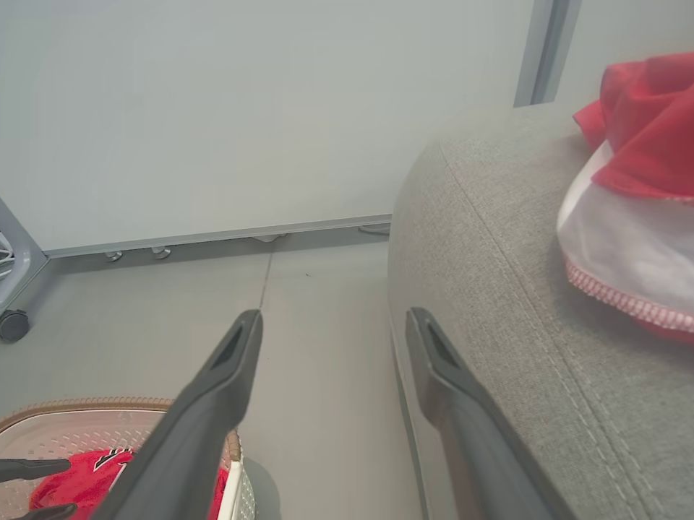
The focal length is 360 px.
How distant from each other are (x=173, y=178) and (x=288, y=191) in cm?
20.8

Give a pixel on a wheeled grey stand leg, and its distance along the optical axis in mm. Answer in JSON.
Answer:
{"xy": [8, 326], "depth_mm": 599}

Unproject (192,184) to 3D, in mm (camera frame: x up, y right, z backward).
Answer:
(137, -283, -638)

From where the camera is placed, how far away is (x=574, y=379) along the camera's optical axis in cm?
14.3

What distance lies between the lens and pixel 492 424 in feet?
0.232

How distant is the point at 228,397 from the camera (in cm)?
7.8

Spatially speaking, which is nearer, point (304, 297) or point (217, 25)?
point (217, 25)

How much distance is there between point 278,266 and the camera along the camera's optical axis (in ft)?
2.317

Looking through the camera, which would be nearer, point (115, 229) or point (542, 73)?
point (542, 73)

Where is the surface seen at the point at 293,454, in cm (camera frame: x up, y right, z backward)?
(-24.2, -6.6, -43.6)

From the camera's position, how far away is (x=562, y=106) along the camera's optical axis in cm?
32.2

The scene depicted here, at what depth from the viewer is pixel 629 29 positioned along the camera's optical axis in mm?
550

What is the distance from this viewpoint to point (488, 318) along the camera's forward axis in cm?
19.2

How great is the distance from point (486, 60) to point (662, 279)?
21.63 inches

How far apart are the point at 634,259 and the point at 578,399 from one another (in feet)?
0.183

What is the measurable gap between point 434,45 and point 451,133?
277 millimetres

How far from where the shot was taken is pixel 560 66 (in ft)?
1.892

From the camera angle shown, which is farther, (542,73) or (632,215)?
(542,73)
